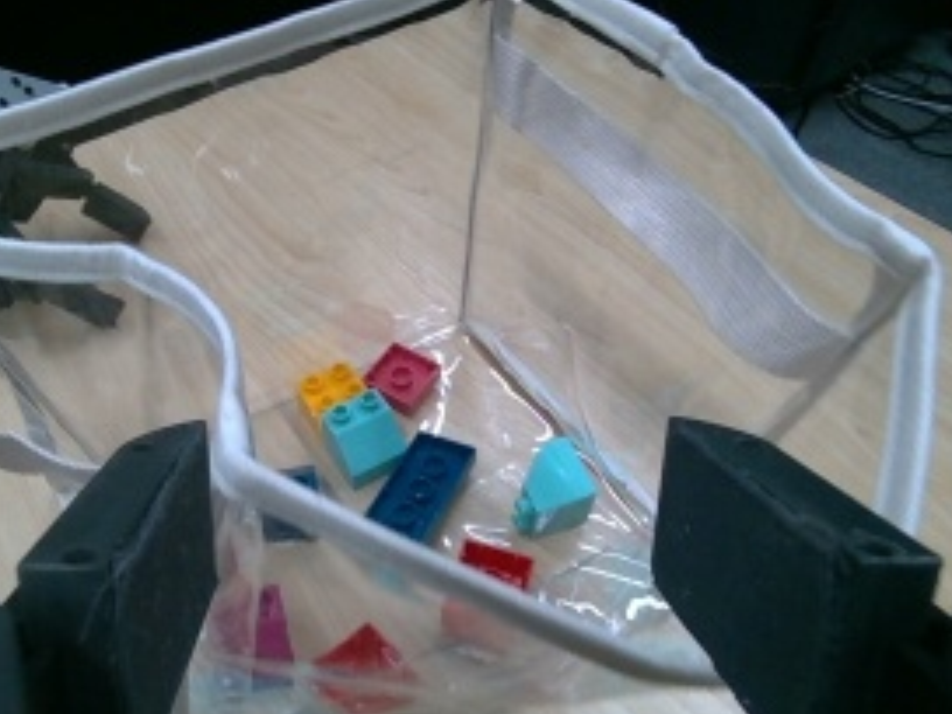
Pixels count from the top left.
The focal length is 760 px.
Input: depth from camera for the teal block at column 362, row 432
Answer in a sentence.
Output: The z-distance from the camera to the teal block at column 362, row 432 is 0.37 m.
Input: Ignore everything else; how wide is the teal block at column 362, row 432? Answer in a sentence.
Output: Width-wise, the teal block at column 362, row 432 comes in at 0.04 m.
